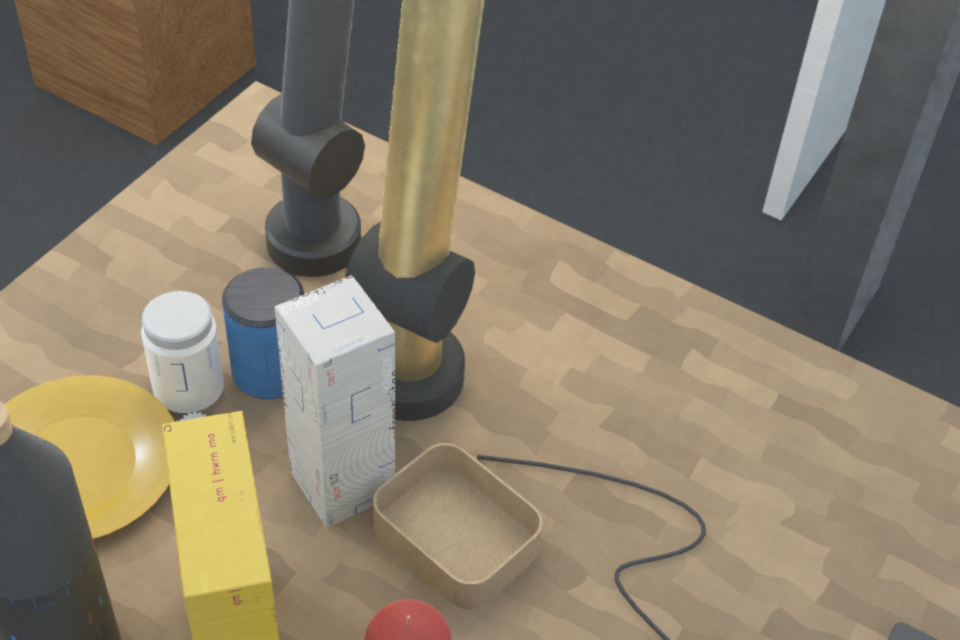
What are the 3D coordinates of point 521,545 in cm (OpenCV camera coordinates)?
(3.6, 19.7, 123.7)

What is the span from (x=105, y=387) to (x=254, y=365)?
146 millimetres

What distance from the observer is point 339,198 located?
1421mm

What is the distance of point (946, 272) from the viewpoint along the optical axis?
2.49m

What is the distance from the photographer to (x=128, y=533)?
4.037ft

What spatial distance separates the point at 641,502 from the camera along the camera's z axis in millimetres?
1277

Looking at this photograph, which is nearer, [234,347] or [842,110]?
[234,347]

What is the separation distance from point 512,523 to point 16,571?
442 mm

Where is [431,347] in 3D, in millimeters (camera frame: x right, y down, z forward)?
(-44, 25, 1290)

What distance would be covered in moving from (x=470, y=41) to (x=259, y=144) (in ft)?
1.15

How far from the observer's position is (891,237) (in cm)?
228.6

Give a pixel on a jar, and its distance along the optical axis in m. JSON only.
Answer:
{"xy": [182, 351], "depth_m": 1.255}

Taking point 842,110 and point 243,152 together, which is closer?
point 243,152

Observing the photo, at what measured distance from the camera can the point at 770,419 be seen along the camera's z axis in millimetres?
1347

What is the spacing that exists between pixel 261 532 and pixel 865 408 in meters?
0.65

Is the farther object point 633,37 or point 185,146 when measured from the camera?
point 633,37

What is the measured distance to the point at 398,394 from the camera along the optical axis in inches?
51.27

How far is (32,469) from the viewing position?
95.0 centimetres

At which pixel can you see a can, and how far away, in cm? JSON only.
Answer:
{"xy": [256, 328], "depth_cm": 125.6}
